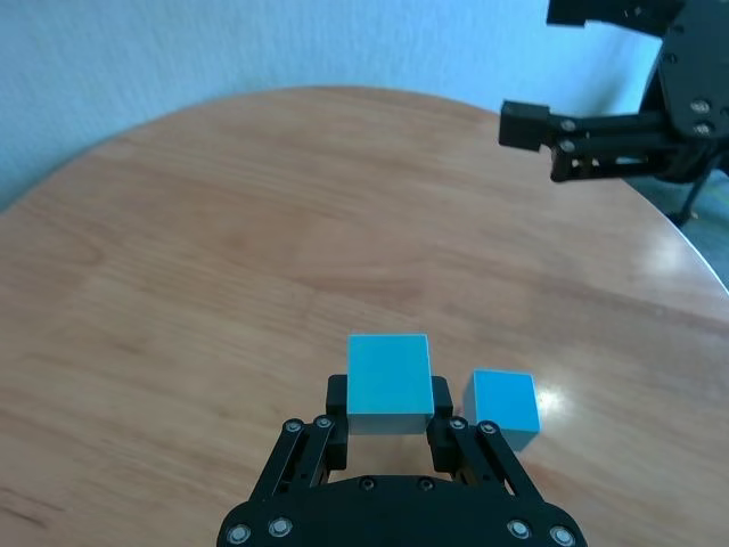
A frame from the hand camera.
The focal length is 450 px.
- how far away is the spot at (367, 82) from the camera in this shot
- Approximately 65.7 cm.
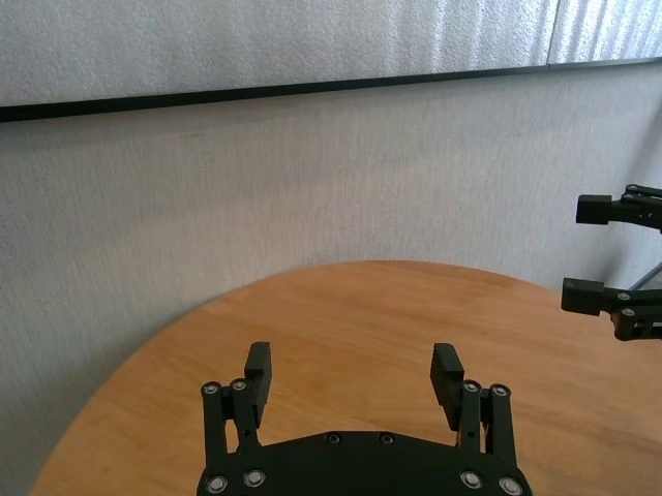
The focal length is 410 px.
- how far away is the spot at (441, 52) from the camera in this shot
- Approximately 57.9 cm.
